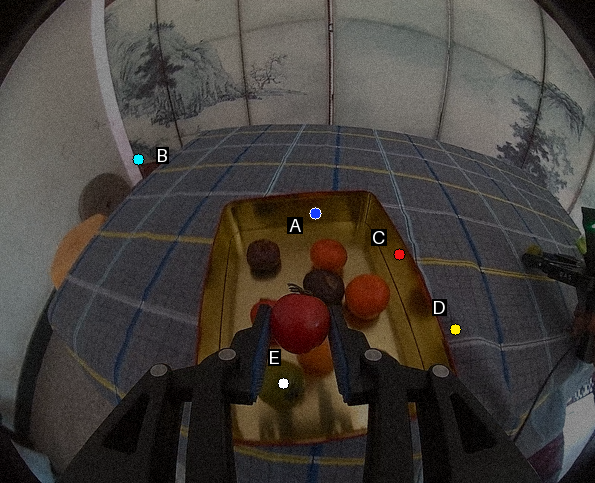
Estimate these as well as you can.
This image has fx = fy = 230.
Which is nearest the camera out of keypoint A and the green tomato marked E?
green tomato marked E
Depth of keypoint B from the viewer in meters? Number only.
1.311
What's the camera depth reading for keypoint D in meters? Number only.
0.167
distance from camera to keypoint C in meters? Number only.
0.204
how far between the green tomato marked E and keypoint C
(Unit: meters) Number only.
0.153
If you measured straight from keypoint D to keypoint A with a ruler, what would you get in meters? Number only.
0.203
